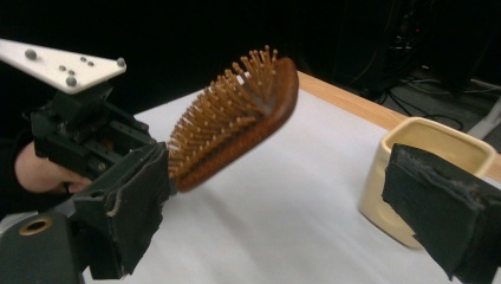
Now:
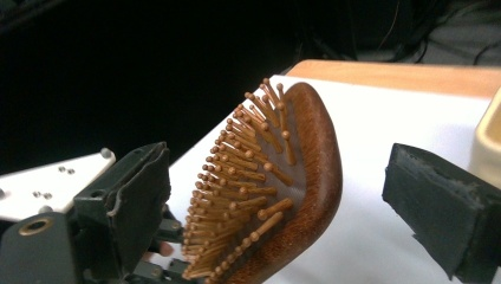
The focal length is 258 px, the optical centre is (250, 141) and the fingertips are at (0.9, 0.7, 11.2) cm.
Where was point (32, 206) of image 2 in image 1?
[59, 75]
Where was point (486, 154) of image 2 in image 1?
[381, 154]
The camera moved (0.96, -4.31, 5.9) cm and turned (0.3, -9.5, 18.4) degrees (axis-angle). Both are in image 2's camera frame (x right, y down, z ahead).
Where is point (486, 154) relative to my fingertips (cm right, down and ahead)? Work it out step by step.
Match in image 1: (381, 154)
Lens distortion: small
With the camera's turn undone = (381, 154) rotated by (-0.3, 9.5, -18.4) degrees = (437, 103)
Parallax in y = 103 - 154 = -51 px
Pixels from centre = 103 - 141 = -38 px
Depth = (focal length · move down - pixels from centre · move ahead) / parallax = (258 · (-4.31) - (-38) · 5.9) / (-51) = (-1111.98 - (-224.2)) / (-51) = -887.78 / (-51) = 17.4 cm
Right of the camera ≈ 16.1 cm
Down from the camera ≈ 0.9 cm
From the fingertips = (right, down, depth) - fingertips = (16.1, 0.9, 17.4) - (0.9, 0.7, 11.2) = (15.2, 0.2, 6.2) cm
Is that point where the fingertips would close? no
